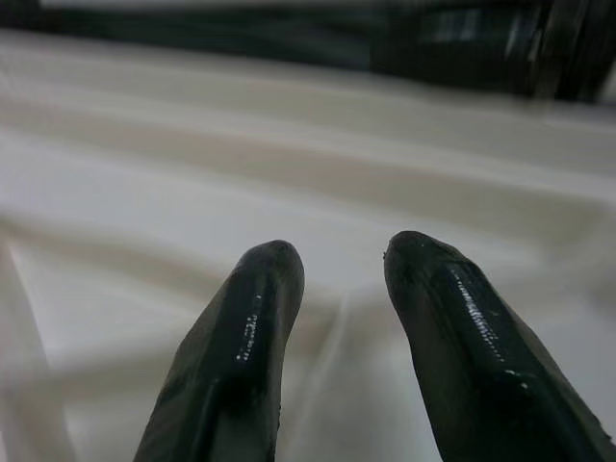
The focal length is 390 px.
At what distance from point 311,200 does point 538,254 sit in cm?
8.9

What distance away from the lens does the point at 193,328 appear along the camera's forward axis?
6.8 cm

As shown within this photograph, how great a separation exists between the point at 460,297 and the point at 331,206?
0.334ft

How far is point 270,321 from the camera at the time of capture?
0.214 ft

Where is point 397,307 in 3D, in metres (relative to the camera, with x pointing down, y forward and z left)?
(0.018, 0.093, -0.020)

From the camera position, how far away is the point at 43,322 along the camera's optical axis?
0.135 metres

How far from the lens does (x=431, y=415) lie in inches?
2.79

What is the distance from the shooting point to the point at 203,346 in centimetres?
6.1

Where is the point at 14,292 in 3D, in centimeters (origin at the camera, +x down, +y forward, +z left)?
(2.3, 14.4, 11.1)

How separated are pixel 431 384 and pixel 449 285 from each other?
0.72 inches

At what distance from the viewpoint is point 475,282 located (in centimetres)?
6.8

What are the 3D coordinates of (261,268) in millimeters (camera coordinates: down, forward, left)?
(8, 78, 10)

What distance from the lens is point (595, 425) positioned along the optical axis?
0.180ft

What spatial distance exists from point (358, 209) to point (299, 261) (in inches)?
2.66

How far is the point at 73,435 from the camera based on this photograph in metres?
0.101

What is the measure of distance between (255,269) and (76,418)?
2.85 inches

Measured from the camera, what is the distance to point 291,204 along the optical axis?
0.167m
